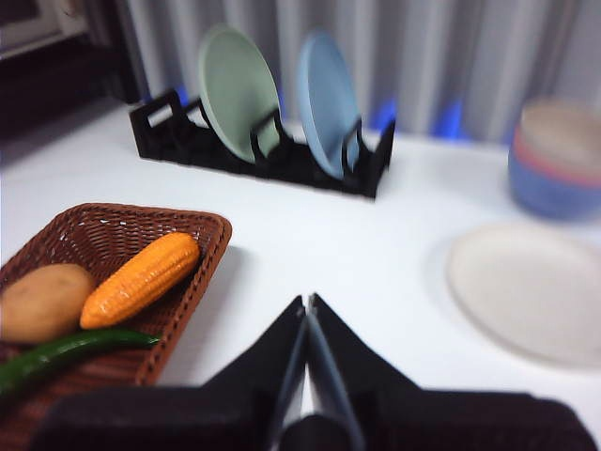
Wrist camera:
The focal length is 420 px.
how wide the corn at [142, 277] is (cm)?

4.3

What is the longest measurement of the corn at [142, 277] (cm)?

12.6

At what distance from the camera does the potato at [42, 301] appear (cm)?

34.1

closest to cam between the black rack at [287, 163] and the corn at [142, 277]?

corn

